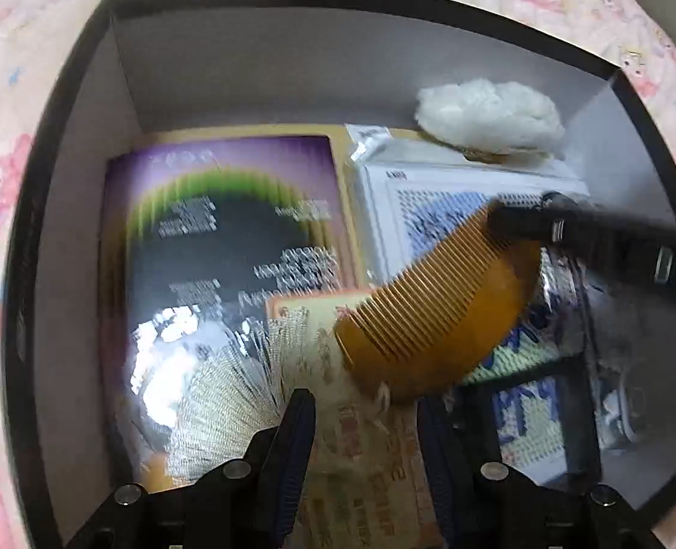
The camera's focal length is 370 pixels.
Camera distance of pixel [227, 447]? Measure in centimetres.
Approx. 11.4 cm
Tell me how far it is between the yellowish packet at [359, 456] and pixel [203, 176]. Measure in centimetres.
Approx. 12.5 cm
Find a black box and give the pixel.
[63, 166]
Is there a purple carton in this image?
Yes
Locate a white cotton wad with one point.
[487, 113]
